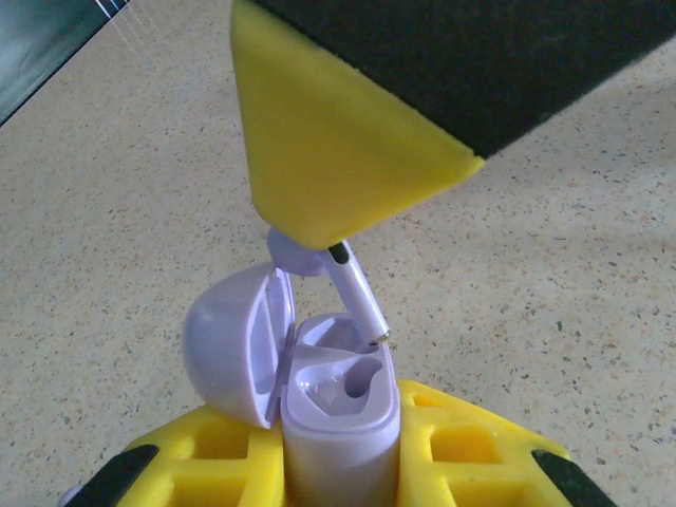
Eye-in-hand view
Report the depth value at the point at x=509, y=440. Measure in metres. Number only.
0.061
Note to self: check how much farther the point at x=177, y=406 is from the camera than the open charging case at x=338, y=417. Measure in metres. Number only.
0.185
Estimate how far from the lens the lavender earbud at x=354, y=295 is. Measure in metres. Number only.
0.078
